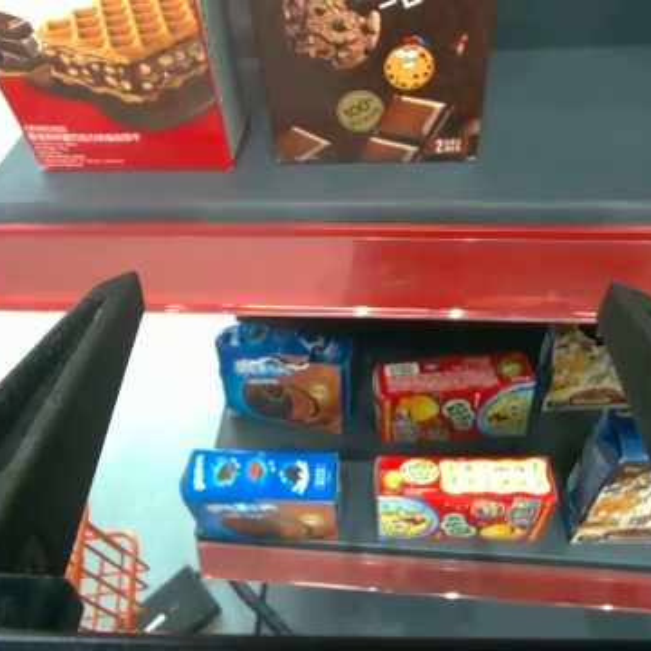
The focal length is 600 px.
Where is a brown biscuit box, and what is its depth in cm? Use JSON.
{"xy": [373, 64], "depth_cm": 23.2}
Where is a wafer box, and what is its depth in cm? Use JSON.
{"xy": [113, 69], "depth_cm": 24.2}
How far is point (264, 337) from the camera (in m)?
0.619
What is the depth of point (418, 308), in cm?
25.3
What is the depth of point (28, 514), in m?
0.079
